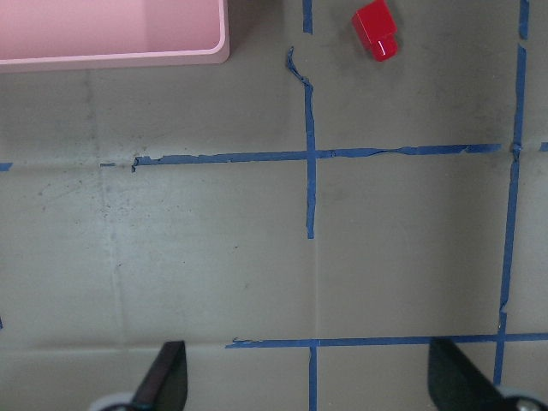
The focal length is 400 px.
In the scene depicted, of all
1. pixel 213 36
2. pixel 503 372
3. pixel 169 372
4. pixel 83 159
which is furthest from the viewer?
pixel 503 372

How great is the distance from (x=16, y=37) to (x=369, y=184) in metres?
0.437

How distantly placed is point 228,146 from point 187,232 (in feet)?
0.381

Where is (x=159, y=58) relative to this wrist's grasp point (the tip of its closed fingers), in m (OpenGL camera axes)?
(-0.120, 0.195, -0.211)

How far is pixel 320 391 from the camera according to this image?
52.4 centimetres

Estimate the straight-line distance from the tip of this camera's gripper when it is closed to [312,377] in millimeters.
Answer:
399

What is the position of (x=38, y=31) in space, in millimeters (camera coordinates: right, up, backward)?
(-266, 196, -444)

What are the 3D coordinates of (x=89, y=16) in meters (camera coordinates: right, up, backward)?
(-0.207, 0.210, -0.441)

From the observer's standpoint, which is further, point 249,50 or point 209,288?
point 209,288

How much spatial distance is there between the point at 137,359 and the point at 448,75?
0.516 meters

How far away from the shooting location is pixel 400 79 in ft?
1.477

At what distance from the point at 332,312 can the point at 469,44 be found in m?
0.351

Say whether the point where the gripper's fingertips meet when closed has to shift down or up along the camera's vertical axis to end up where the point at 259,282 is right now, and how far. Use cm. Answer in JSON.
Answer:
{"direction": "down", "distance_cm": 3.8}

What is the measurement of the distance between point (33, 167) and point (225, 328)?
306mm

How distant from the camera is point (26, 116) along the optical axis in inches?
18.31

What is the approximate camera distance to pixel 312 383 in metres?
0.522

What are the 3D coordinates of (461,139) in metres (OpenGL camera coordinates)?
(0.215, 0.077, -0.461)

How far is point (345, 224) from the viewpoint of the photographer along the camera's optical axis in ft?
1.582

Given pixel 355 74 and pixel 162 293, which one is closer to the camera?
pixel 355 74

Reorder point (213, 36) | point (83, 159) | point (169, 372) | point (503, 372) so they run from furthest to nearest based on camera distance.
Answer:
point (503, 372), point (83, 159), point (213, 36), point (169, 372)

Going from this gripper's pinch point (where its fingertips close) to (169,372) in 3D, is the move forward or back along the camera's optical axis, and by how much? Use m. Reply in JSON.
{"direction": "back", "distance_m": 0.036}

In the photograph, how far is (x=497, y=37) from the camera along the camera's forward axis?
440mm

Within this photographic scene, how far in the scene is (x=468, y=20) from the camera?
1.435ft

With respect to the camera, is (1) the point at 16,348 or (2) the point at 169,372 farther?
(1) the point at 16,348

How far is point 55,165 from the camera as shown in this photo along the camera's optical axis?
1.560 feet

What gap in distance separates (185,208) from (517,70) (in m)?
0.414

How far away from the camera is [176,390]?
132 mm
